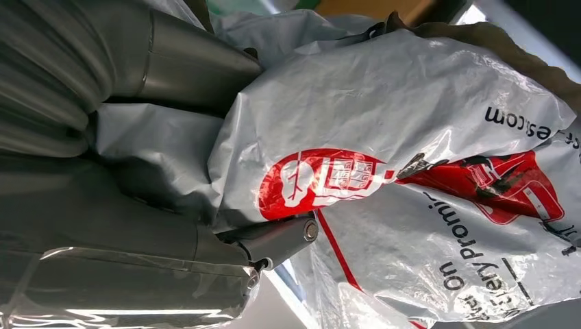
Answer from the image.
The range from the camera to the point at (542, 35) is 250 mm.
